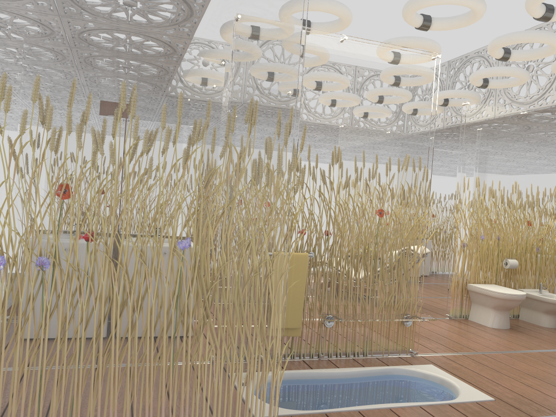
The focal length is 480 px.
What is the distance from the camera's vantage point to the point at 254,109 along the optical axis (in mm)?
2338

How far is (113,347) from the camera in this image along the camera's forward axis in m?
2.17

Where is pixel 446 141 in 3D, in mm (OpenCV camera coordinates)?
(3538, -1407, 10104)

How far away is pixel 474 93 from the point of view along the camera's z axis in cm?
714

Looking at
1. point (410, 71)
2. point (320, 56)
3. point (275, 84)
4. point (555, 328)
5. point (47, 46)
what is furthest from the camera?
point (555, 328)

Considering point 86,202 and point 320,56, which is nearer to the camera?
point 86,202

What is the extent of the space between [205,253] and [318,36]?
2250 mm

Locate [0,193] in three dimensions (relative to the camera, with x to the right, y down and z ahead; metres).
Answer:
(-1.16, -0.06, 2.01)

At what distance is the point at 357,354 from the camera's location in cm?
396

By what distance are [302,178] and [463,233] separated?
3920 millimetres

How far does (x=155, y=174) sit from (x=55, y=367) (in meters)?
0.95

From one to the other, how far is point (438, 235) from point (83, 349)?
9024 millimetres

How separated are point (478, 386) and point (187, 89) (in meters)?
2.94

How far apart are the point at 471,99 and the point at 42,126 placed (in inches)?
270

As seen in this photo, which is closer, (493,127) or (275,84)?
(275,84)

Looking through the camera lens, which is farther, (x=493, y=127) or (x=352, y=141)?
(x=493, y=127)

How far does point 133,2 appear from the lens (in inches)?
84.5

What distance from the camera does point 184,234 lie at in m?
2.25

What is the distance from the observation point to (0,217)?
201cm

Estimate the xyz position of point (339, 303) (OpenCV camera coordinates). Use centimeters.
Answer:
(49, 77, 390)

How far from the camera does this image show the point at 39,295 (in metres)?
2.07

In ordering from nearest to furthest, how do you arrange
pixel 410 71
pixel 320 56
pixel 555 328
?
pixel 320 56 → pixel 410 71 → pixel 555 328

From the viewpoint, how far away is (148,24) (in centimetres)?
217
